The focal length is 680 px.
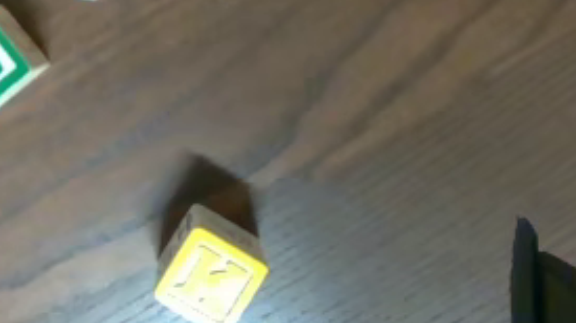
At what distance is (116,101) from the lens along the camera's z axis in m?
0.253

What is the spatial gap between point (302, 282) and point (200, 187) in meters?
0.056

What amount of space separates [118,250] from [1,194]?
5.0cm

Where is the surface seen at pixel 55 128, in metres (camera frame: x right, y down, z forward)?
(-0.089, -0.012, 0.251)

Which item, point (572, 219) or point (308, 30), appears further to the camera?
point (572, 219)

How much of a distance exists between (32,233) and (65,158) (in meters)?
0.033

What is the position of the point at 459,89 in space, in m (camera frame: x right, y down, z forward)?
(0.065, -0.029, 0.273)

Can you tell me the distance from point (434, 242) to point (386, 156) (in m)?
0.040

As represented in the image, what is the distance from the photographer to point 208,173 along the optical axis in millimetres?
264

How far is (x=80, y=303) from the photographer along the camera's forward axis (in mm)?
266

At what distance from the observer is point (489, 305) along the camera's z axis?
0.957 ft

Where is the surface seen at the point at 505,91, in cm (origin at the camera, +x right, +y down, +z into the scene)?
(8.4, -2.8, 27.6)

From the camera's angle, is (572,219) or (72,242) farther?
(572,219)

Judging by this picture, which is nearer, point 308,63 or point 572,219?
point 308,63

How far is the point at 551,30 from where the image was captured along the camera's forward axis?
27.5 cm

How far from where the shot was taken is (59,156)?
253 mm

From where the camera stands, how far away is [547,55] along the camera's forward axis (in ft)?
0.907

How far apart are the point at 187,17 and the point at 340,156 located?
0.262 ft

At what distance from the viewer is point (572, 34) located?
276mm

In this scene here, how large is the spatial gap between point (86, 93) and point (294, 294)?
11.3cm

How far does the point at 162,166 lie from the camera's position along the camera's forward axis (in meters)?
0.260
